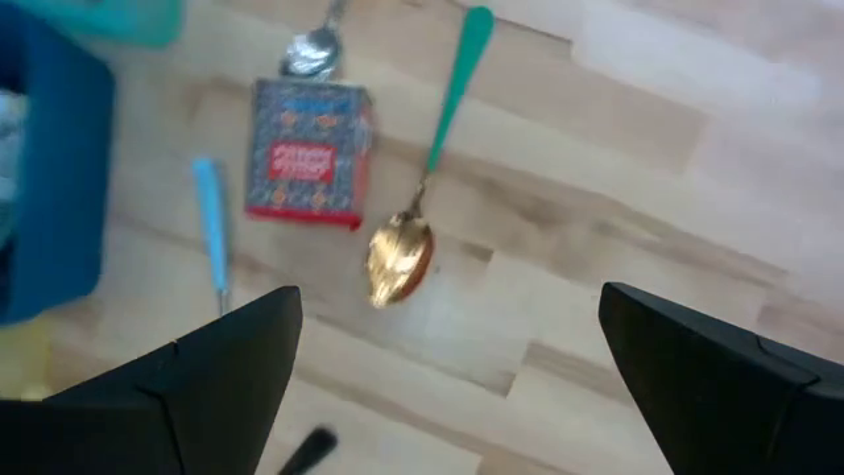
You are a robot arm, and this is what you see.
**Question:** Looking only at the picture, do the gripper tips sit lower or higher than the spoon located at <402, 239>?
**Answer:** lower

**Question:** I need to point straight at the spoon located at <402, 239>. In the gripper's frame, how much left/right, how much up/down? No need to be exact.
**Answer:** 2 centimeters to the left; 4 centimeters down

